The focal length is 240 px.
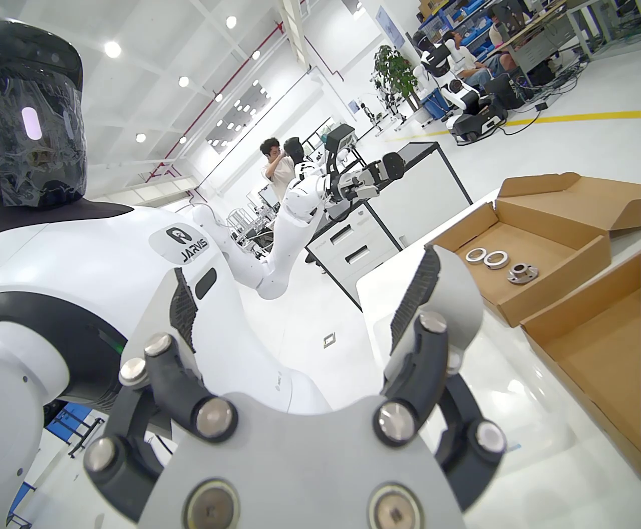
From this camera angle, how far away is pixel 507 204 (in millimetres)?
605

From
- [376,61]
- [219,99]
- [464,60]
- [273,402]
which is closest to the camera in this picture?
[273,402]

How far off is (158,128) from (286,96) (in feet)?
9.181

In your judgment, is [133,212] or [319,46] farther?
[319,46]

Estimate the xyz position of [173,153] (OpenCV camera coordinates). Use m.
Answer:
(-3.412, -2.590, 5.939)

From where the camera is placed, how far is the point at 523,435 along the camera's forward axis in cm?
30.5

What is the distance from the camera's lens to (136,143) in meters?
4.777

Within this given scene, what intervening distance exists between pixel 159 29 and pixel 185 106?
5.996 feet

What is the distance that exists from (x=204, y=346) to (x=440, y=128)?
4.982 metres

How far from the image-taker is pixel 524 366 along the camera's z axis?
1.206 feet

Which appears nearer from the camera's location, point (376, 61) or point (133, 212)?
point (133, 212)

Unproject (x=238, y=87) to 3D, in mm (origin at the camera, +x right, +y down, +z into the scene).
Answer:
(-1645, -3882, 5402)

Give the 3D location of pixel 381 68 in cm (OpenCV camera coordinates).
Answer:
(123.8, -326.1, 402.0)

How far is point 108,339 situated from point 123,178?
6410 mm

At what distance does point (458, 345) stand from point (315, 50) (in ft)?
21.226

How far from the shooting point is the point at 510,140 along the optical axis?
2.538m

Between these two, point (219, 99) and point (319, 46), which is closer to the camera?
point (319, 46)

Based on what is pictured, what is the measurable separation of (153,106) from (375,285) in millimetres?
5536

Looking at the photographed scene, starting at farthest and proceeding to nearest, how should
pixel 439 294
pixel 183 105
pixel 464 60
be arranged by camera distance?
pixel 183 105 > pixel 464 60 > pixel 439 294

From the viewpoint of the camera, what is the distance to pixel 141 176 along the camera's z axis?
18.114ft

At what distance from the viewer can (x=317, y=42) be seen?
4.771 meters

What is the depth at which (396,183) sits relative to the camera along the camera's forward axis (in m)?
1.066

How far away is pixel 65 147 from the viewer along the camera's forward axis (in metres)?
0.297
